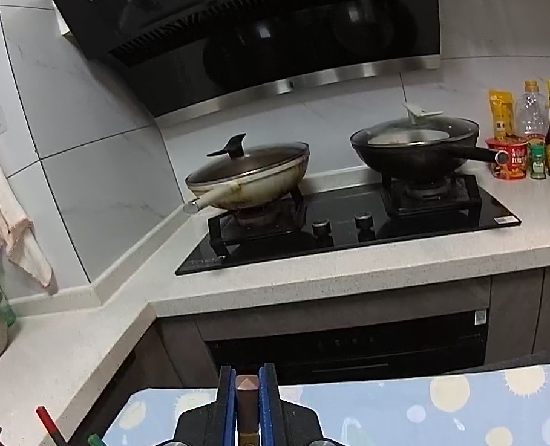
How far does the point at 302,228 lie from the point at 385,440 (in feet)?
1.901

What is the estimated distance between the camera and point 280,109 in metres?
1.138

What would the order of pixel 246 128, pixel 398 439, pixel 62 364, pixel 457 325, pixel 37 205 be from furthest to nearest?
pixel 246 128, pixel 37 205, pixel 457 325, pixel 62 364, pixel 398 439

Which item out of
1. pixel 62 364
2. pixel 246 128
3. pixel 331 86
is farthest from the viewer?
pixel 246 128

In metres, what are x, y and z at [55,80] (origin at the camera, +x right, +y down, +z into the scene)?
(-0.506, -0.366, 0.741)

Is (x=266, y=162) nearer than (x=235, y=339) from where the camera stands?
No

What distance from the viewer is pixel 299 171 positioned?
35.17 inches

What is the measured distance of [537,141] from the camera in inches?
34.29

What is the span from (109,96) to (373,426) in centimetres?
101.5

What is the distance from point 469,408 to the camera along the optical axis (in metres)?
0.362

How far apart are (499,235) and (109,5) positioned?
3.234ft

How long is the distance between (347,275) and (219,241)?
38.0 cm

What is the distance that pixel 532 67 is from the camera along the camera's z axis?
3.046ft

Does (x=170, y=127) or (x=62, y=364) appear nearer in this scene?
(x=62, y=364)

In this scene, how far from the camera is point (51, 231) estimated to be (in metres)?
0.721

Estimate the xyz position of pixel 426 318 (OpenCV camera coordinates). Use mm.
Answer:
(289, 170, 653)

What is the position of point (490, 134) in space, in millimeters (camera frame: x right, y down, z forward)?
(683, -308, 1036)

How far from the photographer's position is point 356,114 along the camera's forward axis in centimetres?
110.4

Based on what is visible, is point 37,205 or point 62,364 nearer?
point 62,364

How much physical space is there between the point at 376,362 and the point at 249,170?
1.628 ft

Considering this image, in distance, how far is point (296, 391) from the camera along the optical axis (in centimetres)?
44.2

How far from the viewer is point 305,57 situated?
0.973 metres

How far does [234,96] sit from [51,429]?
1.026m
